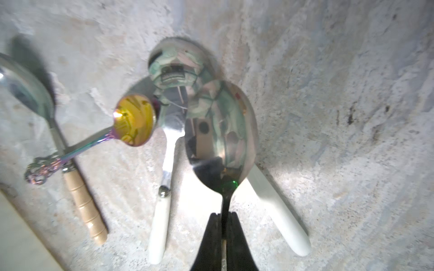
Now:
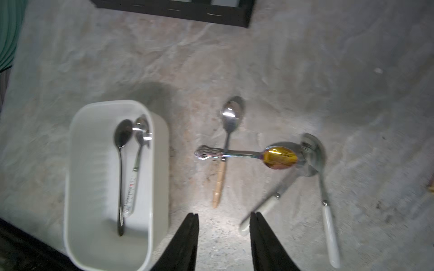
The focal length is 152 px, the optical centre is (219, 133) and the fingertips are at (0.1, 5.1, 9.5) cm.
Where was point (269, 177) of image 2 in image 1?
[150, 160]
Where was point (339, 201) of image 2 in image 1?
[275, 145]
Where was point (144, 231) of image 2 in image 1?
out of view
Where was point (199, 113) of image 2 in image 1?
out of view
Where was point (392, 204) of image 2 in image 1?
[380, 101]
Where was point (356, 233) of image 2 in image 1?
[324, 185]
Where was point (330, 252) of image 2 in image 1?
[286, 237]
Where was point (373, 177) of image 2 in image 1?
[325, 64]
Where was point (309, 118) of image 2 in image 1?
[152, 2]
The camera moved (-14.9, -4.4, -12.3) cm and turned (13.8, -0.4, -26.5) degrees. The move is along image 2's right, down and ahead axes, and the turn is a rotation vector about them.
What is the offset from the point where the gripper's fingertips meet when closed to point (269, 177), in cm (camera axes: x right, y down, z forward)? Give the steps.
In image 1: (150, 160)
Lens distortion: small
Corrected for the turn = (150, 160) rotated by (-13.8, 0.4, 26.5) degrees = (135, 162)
Disparity in x = 135 - 269 = -134 px
Pixels from centre = 135 - 219 = -84 px
Depth = (focal length * move right - pixels from centre * move ahead) / disparity = (152 * (-14.9) - (-84) * (-12.3)) / (-134) = (-2264.8 - 1033.2) / (-134) = -3298 / (-134) = 24.6 cm
Right of the camera: about 8.1 cm
Down from the camera: about 6.6 cm
Offset = (right, down, depth) - fingertips = (8.1, 6.6, 24.6) - (0.1, 5.1, 9.5) = (8.0, 1.5, 15.1) cm
Between the fingers? no
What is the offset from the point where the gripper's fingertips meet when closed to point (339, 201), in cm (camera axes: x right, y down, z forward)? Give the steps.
In image 1: (275, 145)
Lens distortion: small
Corrected for the turn = (275, 145) rotated by (-13.8, 0.4, 26.5) degrees = (259, 209)
Disparity in x = 259 - 339 = -80 px
Pixels from centre = 259 - 219 = 40 px
Depth = (focal length * move right - pixels from centre * move ahead) / disparity = (152 * (-14.9) - 40 * (-12.3)) / (-80) = (-2264.8 - (-492)) / (-80) = -1772.8 / (-80) = 22.2 cm
Right of the camera: about 17.4 cm
Down from the camera: about 9.2 cm
Offset = (right, down, depth) - fingertips = (17.4, 9.2, 22.2) - (0.1, 5.1, 9.5) = (17.3, 4.1, 12.7) cm
Between the fingers? no
